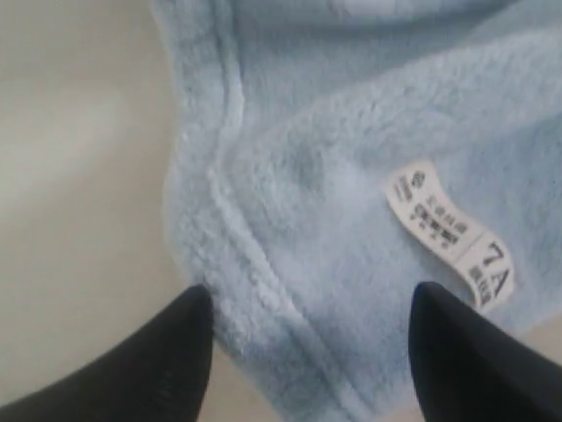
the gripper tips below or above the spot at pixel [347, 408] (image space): above
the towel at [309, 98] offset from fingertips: left 0 cm, up 5 cm, forward 7 cm
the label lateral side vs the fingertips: right
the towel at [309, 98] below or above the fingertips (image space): above
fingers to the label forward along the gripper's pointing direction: 5 cm
